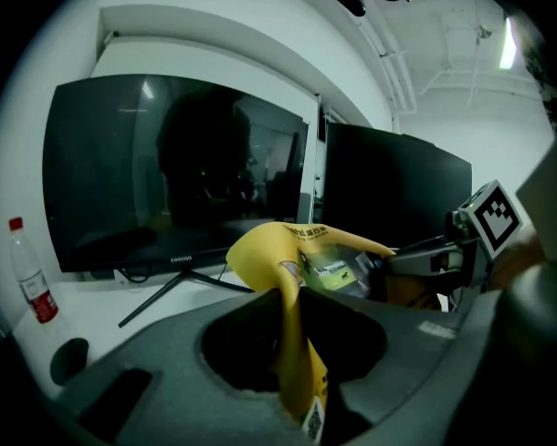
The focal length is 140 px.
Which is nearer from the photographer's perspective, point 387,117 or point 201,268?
point 201,268

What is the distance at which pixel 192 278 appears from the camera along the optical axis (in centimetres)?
34.3

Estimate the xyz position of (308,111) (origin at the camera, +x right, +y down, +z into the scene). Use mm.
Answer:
(184, -719, 729)

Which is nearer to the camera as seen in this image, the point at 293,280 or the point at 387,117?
the point at 293,280

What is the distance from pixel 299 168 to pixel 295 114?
0.144 metres

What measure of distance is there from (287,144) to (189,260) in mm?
348

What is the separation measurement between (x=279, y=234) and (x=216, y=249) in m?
0.198

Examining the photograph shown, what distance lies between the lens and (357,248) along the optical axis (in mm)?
186

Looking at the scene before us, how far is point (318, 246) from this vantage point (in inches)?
7.09

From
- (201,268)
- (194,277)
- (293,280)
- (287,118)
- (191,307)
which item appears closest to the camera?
(293,280)

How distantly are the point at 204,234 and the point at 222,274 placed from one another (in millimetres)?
172

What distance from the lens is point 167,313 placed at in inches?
8.39

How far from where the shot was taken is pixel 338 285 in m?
0.149

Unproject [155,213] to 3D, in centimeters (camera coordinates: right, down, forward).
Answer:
(-22.1, -1.7, 20.3)

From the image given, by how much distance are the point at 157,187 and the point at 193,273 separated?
23.4 centimetres

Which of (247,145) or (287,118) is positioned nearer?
(247,145)

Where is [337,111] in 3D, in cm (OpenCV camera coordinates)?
(48.0, -92.4, 90.3)

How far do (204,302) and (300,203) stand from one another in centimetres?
46.5

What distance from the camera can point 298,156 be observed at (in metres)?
0.342

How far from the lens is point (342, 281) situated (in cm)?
15.3

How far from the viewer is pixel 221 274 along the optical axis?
0.369m

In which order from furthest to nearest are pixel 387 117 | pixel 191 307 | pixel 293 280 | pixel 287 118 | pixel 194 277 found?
pixel 387 117
pixel 194 277
pixel 287 118
pixel 191 307
pixel 293 280

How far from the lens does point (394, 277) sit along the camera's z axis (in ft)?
0.460
